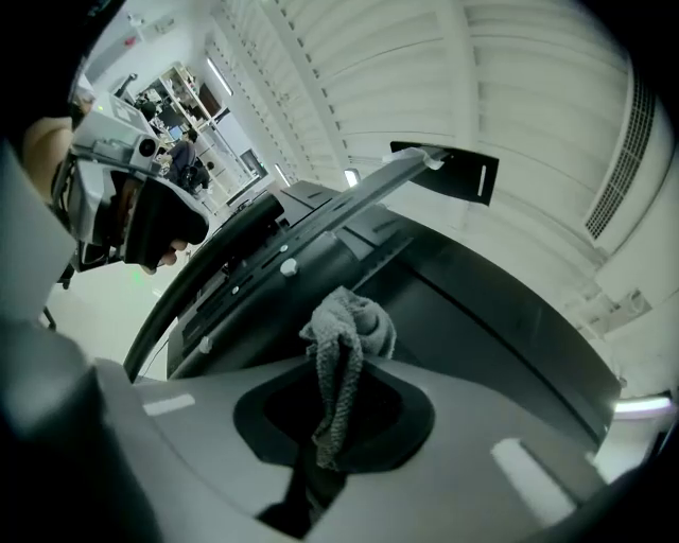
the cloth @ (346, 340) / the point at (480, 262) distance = 0.263 meters
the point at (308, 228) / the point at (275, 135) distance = 4.985 meters
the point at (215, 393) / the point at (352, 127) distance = 2.415 meters
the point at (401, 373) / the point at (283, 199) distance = 0.653 meters
